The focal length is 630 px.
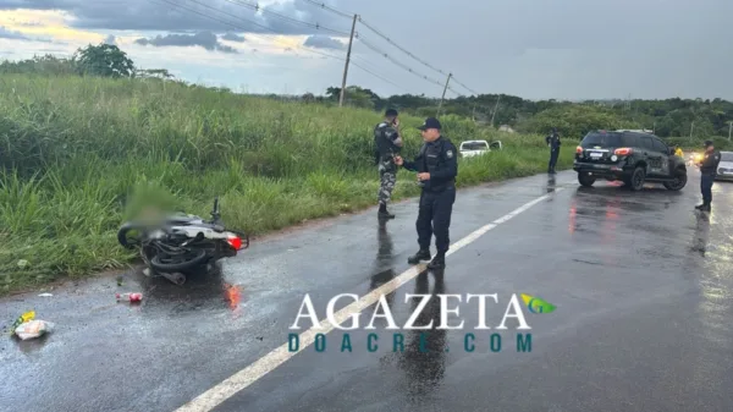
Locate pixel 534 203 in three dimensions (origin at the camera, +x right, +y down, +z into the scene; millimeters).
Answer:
(3631, -53, 13516)

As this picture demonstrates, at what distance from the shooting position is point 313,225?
9875mm

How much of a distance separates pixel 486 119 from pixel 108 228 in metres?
62.7

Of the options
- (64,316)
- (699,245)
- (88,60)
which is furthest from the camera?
(88,60)

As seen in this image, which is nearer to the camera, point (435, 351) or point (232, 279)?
point (435, 351)

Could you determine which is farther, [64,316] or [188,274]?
[188,274]

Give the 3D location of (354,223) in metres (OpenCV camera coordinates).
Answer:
(-0.19, 0.28, 10.20)

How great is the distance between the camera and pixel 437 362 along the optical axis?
4305mm

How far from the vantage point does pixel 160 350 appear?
4.40 metres

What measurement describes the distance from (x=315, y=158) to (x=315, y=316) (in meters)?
10.2

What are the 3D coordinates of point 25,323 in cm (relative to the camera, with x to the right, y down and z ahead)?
(-259, 89, 474)

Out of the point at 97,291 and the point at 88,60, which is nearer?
the point at 97,291

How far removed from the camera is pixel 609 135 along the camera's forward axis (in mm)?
17812

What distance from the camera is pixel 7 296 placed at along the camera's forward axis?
564cm

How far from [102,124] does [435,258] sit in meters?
7.28

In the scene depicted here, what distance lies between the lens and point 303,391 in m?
3.78

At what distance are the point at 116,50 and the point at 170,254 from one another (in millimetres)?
25696

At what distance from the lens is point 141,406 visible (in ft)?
11.6

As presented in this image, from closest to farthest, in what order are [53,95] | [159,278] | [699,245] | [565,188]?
[159,278], [699,245], [53,95], [565,188]

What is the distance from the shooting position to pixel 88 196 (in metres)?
8.30

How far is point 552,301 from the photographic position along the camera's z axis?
580cm

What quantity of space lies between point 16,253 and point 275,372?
12.4 feet

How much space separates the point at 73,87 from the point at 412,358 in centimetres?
1420
